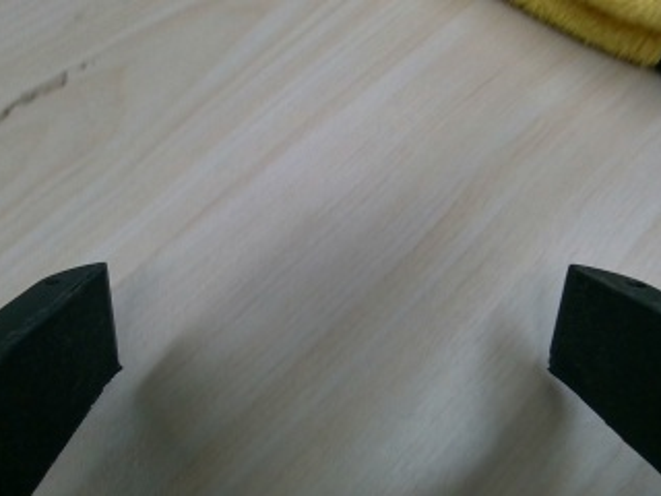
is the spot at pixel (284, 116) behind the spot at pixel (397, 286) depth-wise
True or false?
True

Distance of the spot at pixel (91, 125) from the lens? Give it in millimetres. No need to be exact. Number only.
132

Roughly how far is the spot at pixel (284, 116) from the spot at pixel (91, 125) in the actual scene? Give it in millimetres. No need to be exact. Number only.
59

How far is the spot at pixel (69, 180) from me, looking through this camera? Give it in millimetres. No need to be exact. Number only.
124

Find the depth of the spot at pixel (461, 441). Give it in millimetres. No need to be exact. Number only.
98

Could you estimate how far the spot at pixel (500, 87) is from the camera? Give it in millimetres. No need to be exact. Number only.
139

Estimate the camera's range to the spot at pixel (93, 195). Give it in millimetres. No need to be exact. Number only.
122

